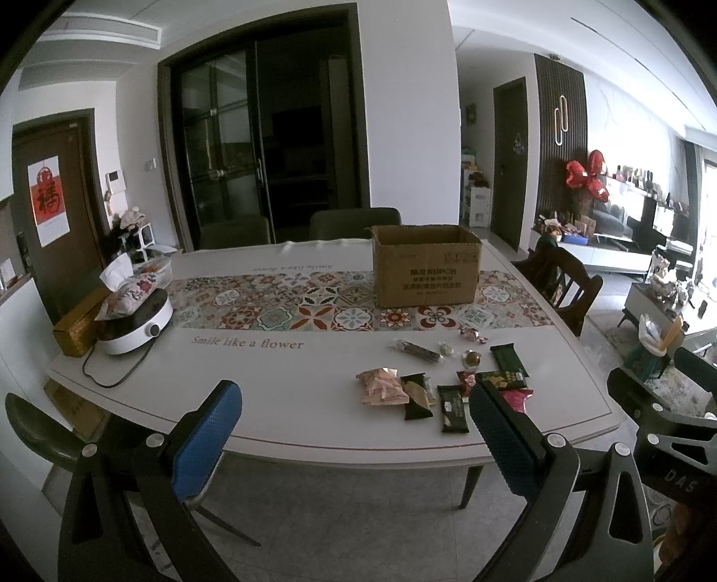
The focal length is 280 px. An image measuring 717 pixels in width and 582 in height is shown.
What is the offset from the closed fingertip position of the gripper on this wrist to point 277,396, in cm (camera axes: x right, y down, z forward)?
(-12.4, 11.3, 28.1)

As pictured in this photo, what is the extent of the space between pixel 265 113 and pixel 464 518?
2.46 meters

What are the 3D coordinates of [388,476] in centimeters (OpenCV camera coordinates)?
(12.9, 66.9, 92.0)

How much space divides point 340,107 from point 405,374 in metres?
1.74

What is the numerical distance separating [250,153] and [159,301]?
1.50m

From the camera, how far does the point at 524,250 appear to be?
258.3 centimetres

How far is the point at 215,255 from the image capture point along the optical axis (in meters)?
1.03

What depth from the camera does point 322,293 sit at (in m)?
0.69

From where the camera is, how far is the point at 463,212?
12.231ft

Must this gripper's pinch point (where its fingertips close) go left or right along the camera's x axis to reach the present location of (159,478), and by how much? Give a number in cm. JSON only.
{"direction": "left", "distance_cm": 5.2}

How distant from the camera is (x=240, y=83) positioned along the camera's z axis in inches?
52.52

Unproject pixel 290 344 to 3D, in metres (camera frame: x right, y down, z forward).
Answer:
(-0.127, 0.078, 0.526)

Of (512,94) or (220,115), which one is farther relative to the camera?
(512,94)

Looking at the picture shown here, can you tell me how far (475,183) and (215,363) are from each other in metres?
4.05

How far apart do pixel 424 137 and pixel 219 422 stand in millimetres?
1775

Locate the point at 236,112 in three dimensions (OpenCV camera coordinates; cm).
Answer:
(-83.9, -135.7, 146.3)

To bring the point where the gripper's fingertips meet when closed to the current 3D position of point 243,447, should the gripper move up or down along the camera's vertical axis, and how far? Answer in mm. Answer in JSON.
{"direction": "down", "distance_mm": 166}

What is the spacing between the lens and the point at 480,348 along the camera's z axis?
47.4 centimetres

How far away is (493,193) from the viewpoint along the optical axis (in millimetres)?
3267

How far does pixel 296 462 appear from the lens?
0.31 m

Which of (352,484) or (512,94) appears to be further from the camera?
(512,94)

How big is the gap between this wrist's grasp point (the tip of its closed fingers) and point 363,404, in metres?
0.29

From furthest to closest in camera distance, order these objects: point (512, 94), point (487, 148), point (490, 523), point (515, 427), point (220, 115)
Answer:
point (487, 148) → point (512, 94) → point (220, 115) → point (490, 523) → point (515, 427)

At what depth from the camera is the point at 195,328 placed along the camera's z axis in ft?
1.92

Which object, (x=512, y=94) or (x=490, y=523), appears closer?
(x=490, y=523)

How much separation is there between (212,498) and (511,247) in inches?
141.89

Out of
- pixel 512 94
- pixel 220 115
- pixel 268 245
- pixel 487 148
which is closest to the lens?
pixel 268 245
